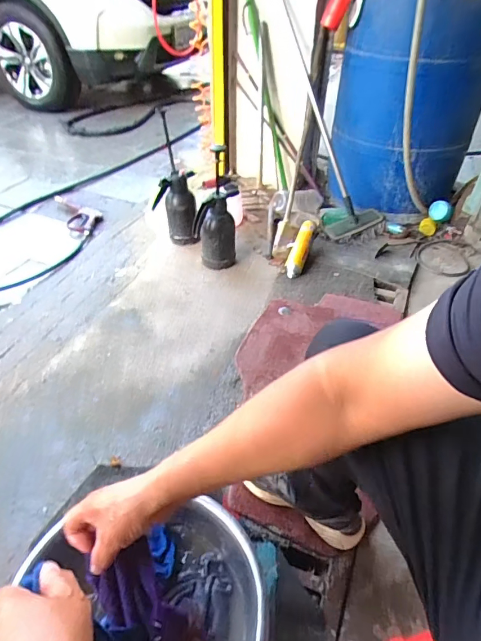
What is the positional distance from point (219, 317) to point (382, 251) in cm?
74.4

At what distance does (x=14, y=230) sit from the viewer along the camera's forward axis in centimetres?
191.6

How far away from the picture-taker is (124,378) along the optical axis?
1.153 meters

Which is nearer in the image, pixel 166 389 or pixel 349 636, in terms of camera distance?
pixel 349 636

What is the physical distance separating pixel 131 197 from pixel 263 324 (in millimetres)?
1271

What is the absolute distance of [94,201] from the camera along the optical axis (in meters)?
2.133

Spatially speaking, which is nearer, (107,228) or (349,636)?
(349,636)

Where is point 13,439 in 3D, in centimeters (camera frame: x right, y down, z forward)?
(-55.6, 29.1, 101.0)

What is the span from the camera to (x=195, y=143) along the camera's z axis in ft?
8.575

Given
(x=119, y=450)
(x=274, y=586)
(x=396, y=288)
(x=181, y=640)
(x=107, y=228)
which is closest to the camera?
(x=181, y=640)

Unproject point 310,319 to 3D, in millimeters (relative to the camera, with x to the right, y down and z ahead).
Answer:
(227, -5, 1348)

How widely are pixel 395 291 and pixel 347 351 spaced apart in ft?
3.770

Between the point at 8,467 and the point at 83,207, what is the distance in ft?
4.622

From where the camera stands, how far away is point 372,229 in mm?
1742

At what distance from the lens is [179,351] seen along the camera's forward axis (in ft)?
4.102

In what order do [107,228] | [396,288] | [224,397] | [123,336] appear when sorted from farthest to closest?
[107,228]
[396,288]
[123,336]
[224,397]

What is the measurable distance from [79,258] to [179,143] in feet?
4.472

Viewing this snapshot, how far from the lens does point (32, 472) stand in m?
0.953

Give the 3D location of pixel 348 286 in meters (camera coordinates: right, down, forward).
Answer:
(0.387, -0.120, 1.483)

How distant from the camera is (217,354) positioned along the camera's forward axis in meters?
1.254

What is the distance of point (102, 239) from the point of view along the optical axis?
182.5 cm

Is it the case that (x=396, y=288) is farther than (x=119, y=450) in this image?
Yes

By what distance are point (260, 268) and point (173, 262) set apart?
33.6cm
